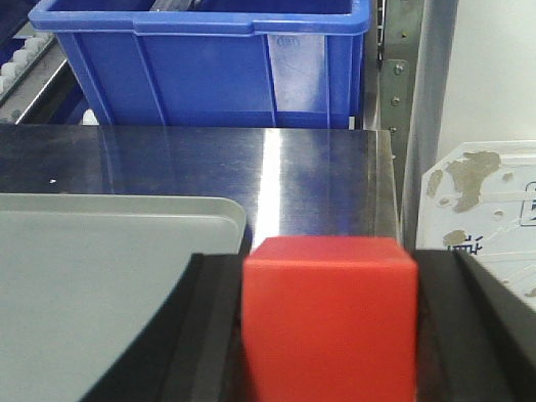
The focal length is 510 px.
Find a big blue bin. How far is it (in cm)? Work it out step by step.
Position in the image: (205, 43)
Edges: (32, 24), (370, 24)
Apparent size = 370 - 32 = 338 px
Real size: about 34.4 cm
Depth = focal length * real size / apparent size = 510 * 34.4 / 338 = 51.9 cm
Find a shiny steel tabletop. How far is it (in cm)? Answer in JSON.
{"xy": [307, 166], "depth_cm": 53.4}
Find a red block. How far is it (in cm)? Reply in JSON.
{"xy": [329, 305], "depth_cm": 9.2}
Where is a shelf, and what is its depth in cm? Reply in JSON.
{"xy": [402, 34], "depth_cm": 66.6}
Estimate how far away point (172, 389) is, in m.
0.073
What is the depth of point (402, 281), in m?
0.093
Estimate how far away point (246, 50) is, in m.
0.537
